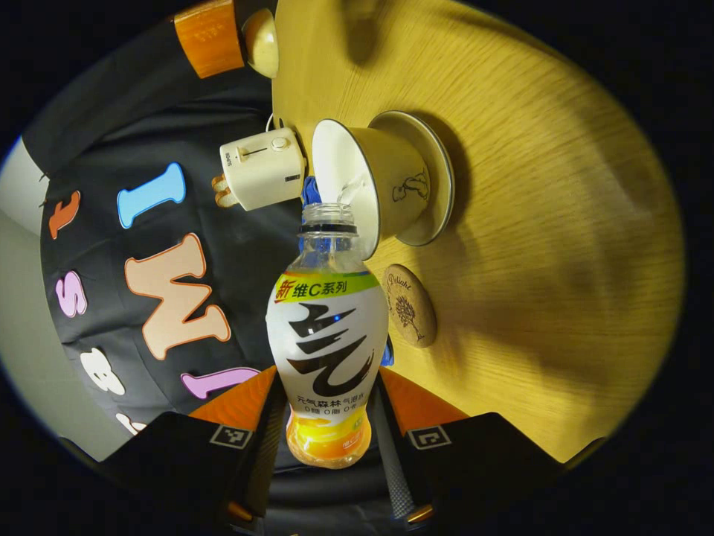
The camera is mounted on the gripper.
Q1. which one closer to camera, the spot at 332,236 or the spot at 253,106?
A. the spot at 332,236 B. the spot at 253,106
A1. A. the spot at 332,236

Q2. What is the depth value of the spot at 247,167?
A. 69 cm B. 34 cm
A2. B. 34 cm

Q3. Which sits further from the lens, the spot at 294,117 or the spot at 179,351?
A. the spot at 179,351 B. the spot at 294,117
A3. A. the spot at 179,351

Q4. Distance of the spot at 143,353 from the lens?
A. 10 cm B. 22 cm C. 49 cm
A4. C. 49 cm

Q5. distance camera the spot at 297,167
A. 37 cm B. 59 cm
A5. A. 37 cm

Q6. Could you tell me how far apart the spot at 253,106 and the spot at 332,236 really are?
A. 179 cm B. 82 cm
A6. B. 82 cm

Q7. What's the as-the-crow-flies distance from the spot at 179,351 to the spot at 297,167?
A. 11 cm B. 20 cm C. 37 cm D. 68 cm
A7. D. 68 cm

